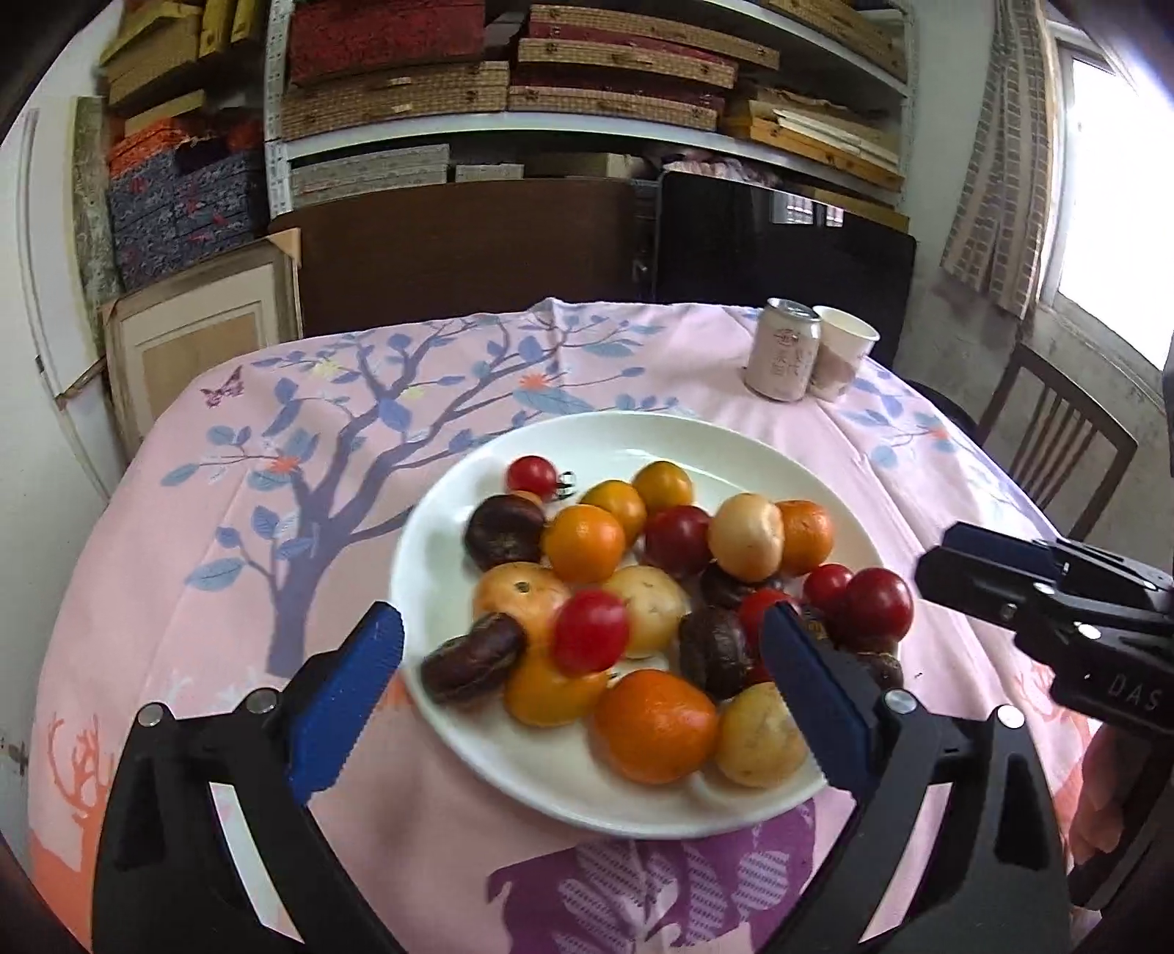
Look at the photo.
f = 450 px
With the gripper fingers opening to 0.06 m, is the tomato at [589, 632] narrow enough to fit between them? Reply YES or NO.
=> YES
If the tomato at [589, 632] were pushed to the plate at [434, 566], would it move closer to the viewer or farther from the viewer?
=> farther
